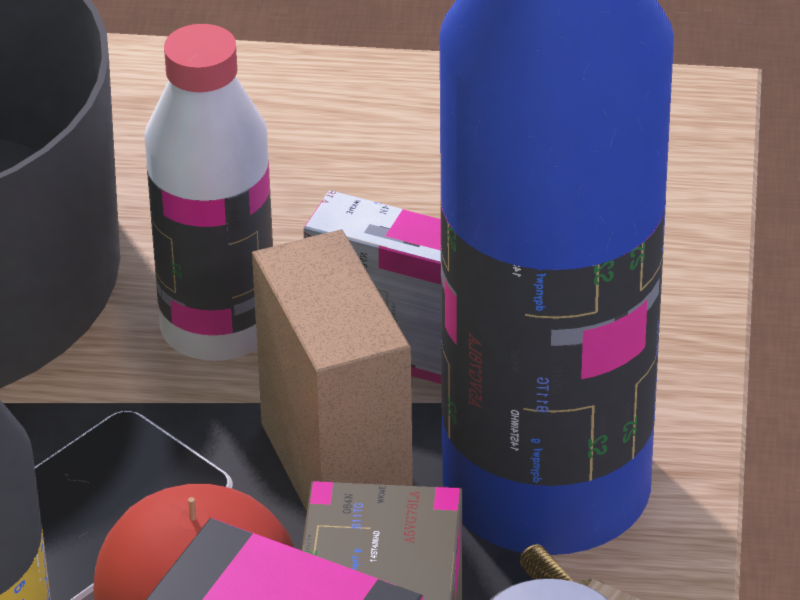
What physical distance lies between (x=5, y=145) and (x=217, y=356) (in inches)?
7.15

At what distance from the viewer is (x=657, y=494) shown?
4.581ft

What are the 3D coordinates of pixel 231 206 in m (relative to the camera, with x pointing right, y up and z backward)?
(-0.071, 0.040, -1.408)

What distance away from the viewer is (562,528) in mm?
1360

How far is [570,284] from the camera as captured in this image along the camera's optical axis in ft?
4.176

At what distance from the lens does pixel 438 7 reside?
3049mm

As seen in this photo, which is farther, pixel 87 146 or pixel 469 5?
pixel 87 146

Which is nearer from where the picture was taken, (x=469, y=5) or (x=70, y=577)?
(x=469, y=5)

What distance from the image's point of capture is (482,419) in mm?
1333

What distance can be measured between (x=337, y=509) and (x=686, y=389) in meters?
0.219

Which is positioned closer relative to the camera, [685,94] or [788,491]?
[685,94]

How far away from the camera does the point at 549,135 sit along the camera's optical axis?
1.225 meters

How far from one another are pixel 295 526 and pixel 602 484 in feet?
0.432

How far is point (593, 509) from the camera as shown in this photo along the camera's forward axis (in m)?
1.358

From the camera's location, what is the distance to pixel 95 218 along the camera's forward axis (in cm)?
145.1

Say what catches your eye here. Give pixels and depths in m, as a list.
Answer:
- bottle [207, 197]: 1.401 m

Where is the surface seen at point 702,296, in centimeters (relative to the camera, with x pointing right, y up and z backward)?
(13.5, 0.2, -149.0)

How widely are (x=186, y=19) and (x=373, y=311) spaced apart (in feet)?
5.687
